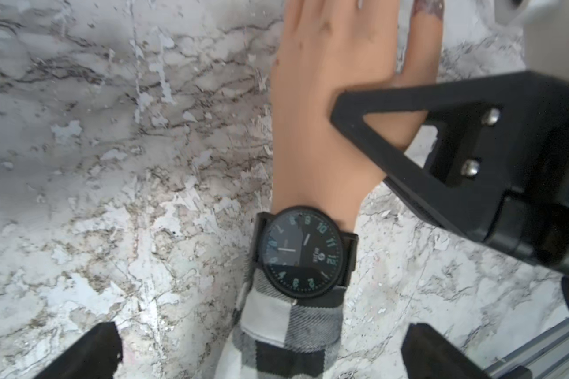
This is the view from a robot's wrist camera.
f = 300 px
**The sleeve at x=283, y=342: how far in front of the fingers, along the direction the hand points? Roughly is fine.**
3cm

**Determine the vertical component, in the gripper camera image, of the sleeve at x=283, y=342's offset from the gripper's pointing line. Roughly is fine.**
Down by 5cm

**If the hand keeps moving straight where it points, how far until the fingertips are level with the watch at x=304, y=252? Roughly is fine.**
5cm

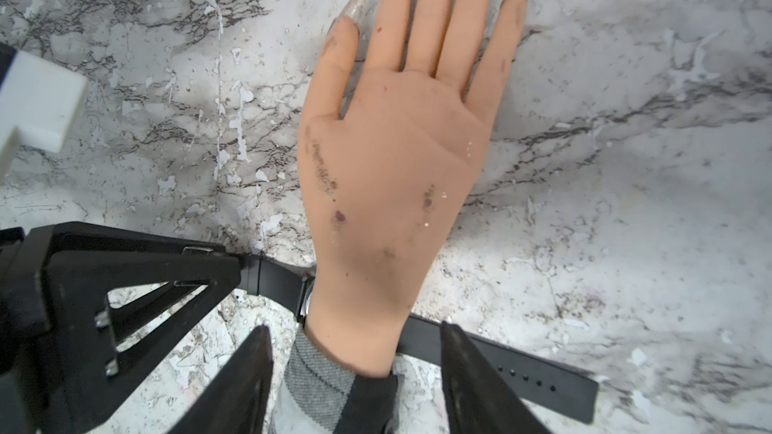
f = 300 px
**The sleeve at x=332, y=405: how far in front of the fingers, along the direction the hand points? Roughly is fine.**
1cm

**Determine the vertical component, in the gripper camera image, of the sleeve at x=332, y=405's offset from the gripper's pointing line. Roughly is fine.**
Down by 5cm

